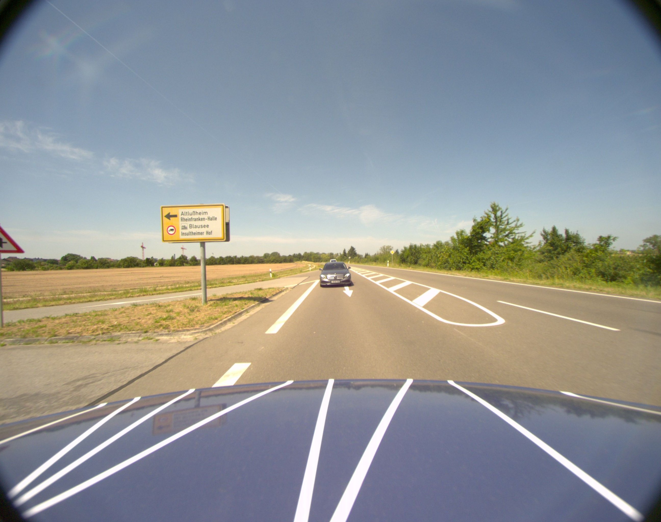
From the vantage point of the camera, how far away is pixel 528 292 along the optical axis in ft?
31.7

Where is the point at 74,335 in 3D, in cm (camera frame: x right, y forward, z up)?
(-619, 557, -172)

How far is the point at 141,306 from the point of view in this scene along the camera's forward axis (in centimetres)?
1047

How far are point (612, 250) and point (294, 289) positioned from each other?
56.2ft

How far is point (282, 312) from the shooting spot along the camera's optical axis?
773 centimetres

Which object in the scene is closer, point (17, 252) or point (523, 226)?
point (17, 252)

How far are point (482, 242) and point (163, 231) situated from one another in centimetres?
2549

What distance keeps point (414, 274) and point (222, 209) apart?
17.7 metres

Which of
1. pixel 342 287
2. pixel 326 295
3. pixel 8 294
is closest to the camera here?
pixel 326 295

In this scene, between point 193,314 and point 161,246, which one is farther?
point 161,246

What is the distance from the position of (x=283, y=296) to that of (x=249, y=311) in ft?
13.0

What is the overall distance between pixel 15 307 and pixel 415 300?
64.9 feet

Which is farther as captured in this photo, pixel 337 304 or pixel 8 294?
pixel 8 294

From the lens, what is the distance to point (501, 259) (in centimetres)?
2028

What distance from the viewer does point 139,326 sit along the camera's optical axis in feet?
20.0

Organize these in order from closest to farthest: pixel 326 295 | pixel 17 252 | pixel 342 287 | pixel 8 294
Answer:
1. pixel 17 252
2. pixel 326 295
3. pixel 342 287
4. pixel 8 294

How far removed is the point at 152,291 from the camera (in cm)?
1766

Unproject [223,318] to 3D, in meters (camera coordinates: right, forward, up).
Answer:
(-3.15, 6.76, -1.59)

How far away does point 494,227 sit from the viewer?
23310 millimetres

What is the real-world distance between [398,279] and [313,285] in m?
6.34

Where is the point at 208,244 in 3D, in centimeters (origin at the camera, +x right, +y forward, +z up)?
(-415, 783, 63)

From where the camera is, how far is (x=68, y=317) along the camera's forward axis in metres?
8.56

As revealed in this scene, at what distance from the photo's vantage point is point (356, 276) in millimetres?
22090
